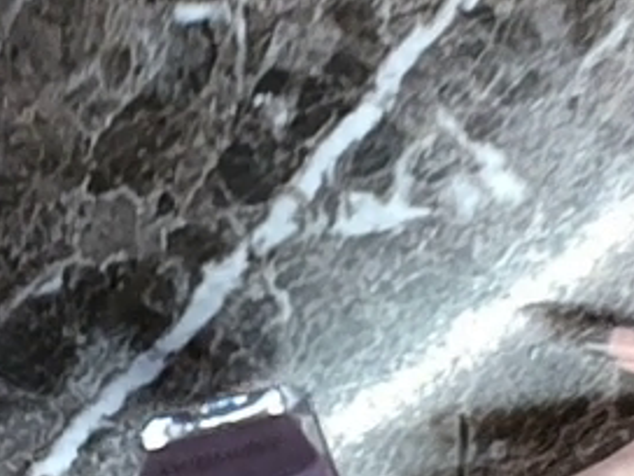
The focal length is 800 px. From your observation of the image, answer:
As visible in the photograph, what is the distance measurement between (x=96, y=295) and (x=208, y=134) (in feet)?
0.13

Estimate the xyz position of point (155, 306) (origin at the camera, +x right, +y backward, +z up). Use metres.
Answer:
(-0.033, -0.162, -0.014)

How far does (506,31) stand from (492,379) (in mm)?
78

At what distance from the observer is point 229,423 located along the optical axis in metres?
0.13

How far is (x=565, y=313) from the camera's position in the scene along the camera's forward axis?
7.12 inches

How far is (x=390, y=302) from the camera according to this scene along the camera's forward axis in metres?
0.17

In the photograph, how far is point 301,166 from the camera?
0.16 meters

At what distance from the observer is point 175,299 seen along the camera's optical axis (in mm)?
162

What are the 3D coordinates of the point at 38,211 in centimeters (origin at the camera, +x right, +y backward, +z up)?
(-5.6, -15.4, 0.5)

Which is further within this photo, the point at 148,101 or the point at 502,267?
the point at 502,267

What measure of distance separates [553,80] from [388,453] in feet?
0.30

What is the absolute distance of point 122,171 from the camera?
0.16m

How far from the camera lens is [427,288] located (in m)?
0.17

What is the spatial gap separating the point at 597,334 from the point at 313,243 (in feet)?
0.24

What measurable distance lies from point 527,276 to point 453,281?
0.060 ft

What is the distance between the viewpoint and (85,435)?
162mm

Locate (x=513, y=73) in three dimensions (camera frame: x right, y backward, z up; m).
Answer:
(0.044, -0.170, 0.036)

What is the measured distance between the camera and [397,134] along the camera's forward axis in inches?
6.56

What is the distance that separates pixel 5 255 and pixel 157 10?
0.191 ft

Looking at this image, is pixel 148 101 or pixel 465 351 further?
pixel 465 351
